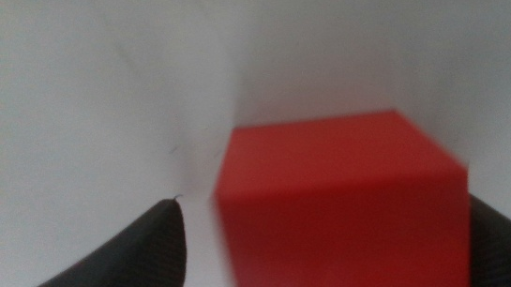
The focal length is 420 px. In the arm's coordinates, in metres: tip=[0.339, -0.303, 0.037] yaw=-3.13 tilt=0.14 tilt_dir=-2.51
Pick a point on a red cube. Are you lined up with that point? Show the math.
Red cube: pixel (342, 198)
Where the gripper would land: (313, 229)
Error right in the picture ≈ 0.004 m
Error up in the picture ≈ 0.018 m
Picture right, in the arm's axes = (cos(yaw), sin(yaw)) = (cos(-3.13), sin(-3.13)) = (-1.000, -0.012)
Picture up, in the arm's axes = (-sin(yaw), cos(yaw)) = (0.012, -1.000)
Move = error right · picture right + error up · picture up = 0.004 · (-1.000, -0.012) + 0.018 · (0.012, -1.000) = (-0.004, -0.018) m
New position = tip + move = (0.339, -0.303) + (-0.004, -0.018) = (0.335, -0.321) m
Length of the move = √((-0.004)² + (-0.018)²) = 0.018 m
Lined up (within 0.02 m)? 0.018 < 0.02, so yes
